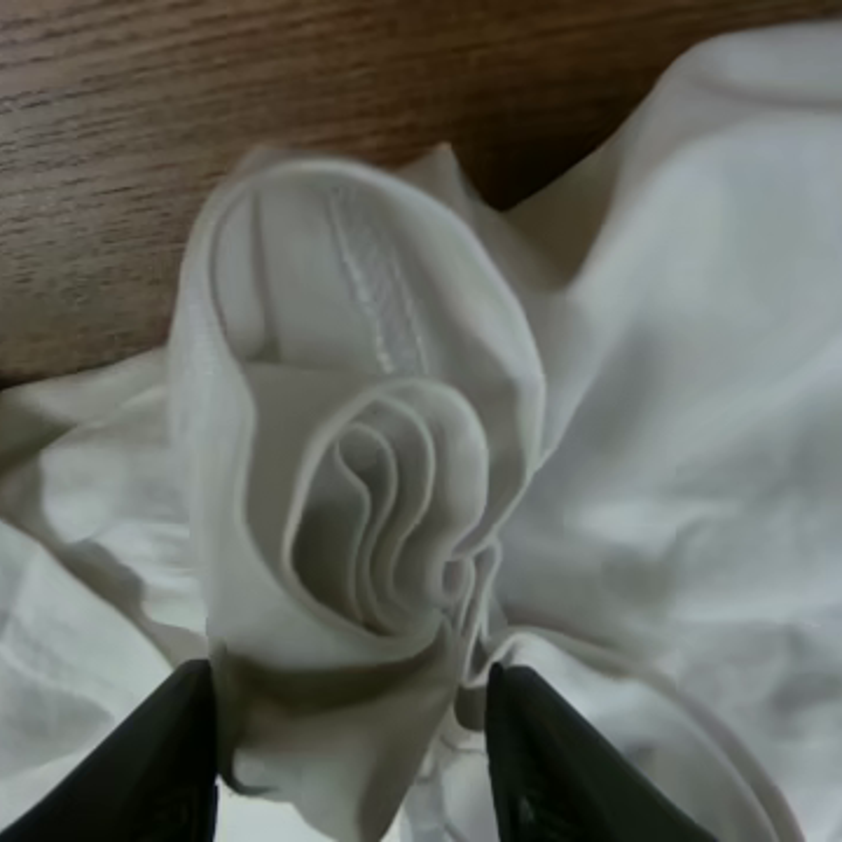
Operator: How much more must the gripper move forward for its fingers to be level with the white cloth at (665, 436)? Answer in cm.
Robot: ~4.3 cm
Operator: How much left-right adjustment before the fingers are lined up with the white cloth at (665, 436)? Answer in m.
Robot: 0.049 m right
